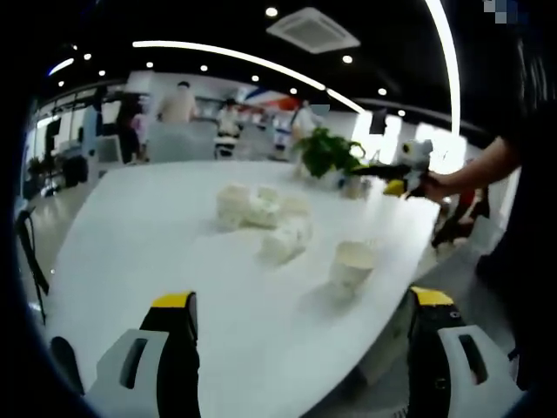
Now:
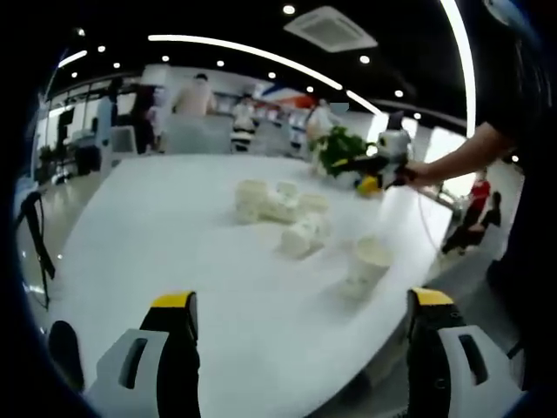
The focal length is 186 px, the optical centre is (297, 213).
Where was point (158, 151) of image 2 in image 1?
[144, 159]
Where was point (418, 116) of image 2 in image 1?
[402, 113]
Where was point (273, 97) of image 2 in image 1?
[257, 100]
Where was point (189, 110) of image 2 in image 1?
[173, 117]
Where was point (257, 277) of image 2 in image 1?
[240, 284]
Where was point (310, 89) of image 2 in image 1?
[293, 91]
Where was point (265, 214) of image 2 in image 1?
[247, 220]
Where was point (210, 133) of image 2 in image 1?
[193, 140]
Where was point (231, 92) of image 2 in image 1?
[214, 97]
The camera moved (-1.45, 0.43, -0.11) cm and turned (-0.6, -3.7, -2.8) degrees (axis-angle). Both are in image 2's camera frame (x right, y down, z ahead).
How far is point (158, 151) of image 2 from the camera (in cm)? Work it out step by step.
Same point in image 1: (144, 159)
Lens distortion: too large to triangulate
Depth ≈ 163.8 cm
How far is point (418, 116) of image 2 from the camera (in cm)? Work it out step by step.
Same point in image 1: (402, 113)
Lens distortion: too large to triangulate
Depth ≈ 393.3 cm
